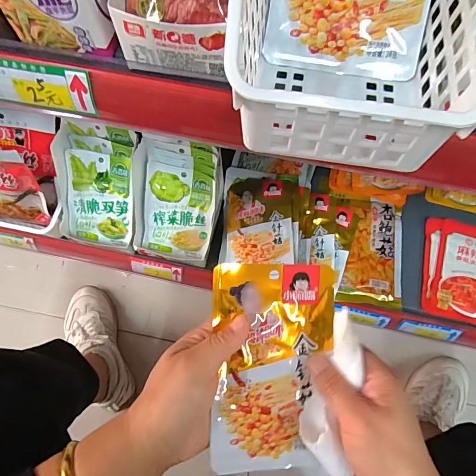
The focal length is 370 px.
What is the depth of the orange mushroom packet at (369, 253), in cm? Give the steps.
Edges: (379, 202), (368, 303)
Actual span ≈ 16.4 cm
Apparent span = √((379 - 368)² + (303 - 202)²) = 102 px
Depth = focal length × actual span / apparent span = 370 × 16.4 / 102 = 59.5 cm
